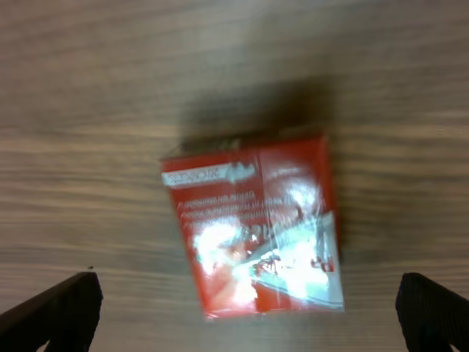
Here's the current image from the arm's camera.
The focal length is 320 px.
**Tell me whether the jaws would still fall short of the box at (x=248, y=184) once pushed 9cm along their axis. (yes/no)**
No

